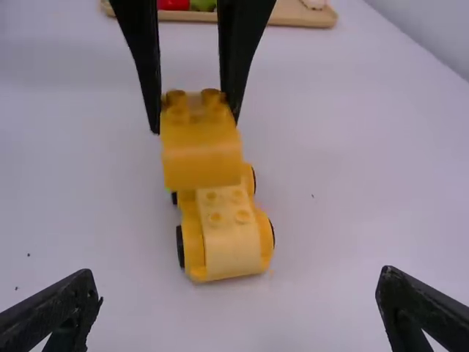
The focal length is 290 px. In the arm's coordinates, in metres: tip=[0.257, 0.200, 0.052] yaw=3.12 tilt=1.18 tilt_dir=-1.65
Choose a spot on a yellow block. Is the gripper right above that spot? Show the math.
Yellow block: pixel (201, 157)
Going straight down, the gripper lands at: (214, 344)
Error right in the picture ≈ -0.016 m
Error up in the picture ≈ 0.046 m
Picture right, in the arm's axes = (cos(yaw), sin(yaw)) = (cos(3.12), sin(3.12)) = (-1.000, 0.022)
Picture up, in the arm's axes = (-sin(yaw), cos(yaw)) = (-0.022, -1.000)
Move = error right × picture right + error up × picture up = -0.016 × (-1.000, 0.022) + 0.046 × (-0.022, -1.000) = (0.015, -0.046) m
New position = tip + move = (0.257, 0.200) + (0.015, -0.046) = (0.272, 0.154) m
Distance to move = √(0.015² + (-0.046)²) = 0.048 m
Lined up (within 0.02 m)? 0.048 ≥ 0.02, so no
